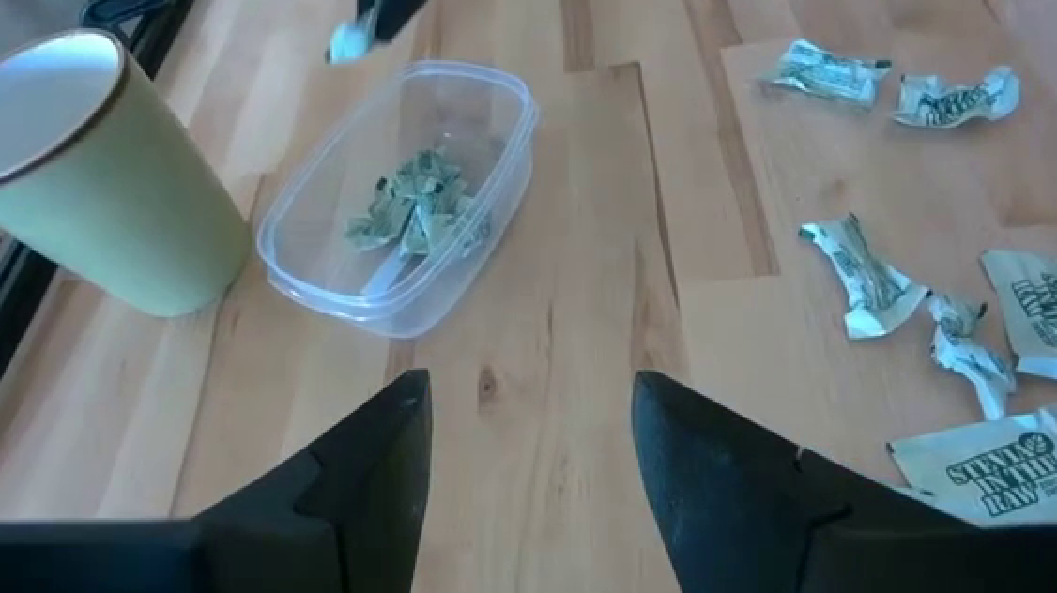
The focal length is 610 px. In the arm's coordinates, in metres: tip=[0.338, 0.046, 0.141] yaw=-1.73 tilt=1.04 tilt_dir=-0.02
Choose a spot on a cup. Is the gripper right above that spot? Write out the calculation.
Cup: pixel (57, 151)
Where the gripper would land: (597, 577)
Gap right in the image ≈ -0.175 m
Gap up in the image ≈ 0.132 m
Image right, in the arm's axes = (cos(yaw), sin(yaw)) = (cos(-1.73), sin(-1.73)) = (-0.159, -0.987)
Image up, in the arm's axes = (-sin(yaw), cos(yaw)) = (0.987, -0.159)
Move = gap right × image right + gap up × image up = -0.175 × (-0.159, -0.987) + 0.132 × (0.987, -0.159) = (0.158, 0.152) m
New position = tip + move = (0.338, 0.046) + (0.158, 0.152) = (0.496, 0.198) m
Length of the move = √(0.158² + 0.152²) = 0.219 m
Lined up (within 0.02 m)? 0.219 ≥ 0.02, so no
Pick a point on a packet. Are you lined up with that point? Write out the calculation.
Packet: pixel (1029, 276)
Where the gripper would land: (597, 577)
Gap right in the image ≈ 0.176 m
Gap up in the image ≈ 0.093 m
Image right, in the arm's axes = (cos(yaw), sin(yaw)) = (cos(-1.73), sin(-1.73)) = (-0.159, -0.987)
Image up, in the arm's axes = (-sin(yaw), cos(yaw)) = (0.987, -0.159)
Move = gap right × image right + gap up × image up = 0.176 × (-0.159, -0.987) + 0.093 × (0.987, -0.159) = (0.064, -0.188) m
New position = tip + move = (0.338, 0.046) + (0.064, -0.188) = (0.402, -0.142) m
Length of the move = √(0.064² + (-0.188)²) = 0.199 m
Lined up (within 0.02 m)? 0.199 ≥ 0.02, so no
